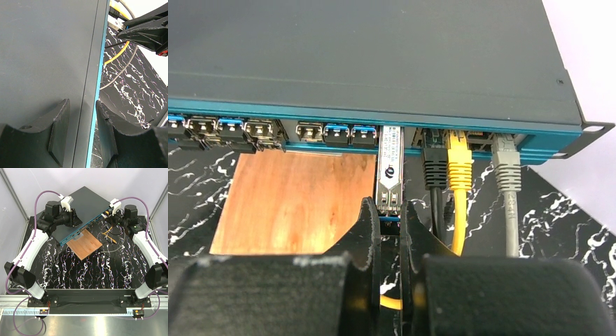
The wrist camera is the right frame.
Can you tell me which is farther away, the copper plate at column 294, row 203 or the spot at pixel column 471, row 138?
the copper plate at column 294, row 203
Compute the norm of the vector from the copper plate at column 294, row 203 to the switch port at column 410, row 136.
about 12.6 in
The spot at pixel column 558, row 212 further away than the spot at pixel column 563, row 68? Write 1 for yes and 0 for no.
1
How distant is the plug at column 391, row 168 from the spot at pixel column 563, row 68?
about 5.0 in
Give me the range from the camera to the switch port at column 410, row 136.
about 6.4 in
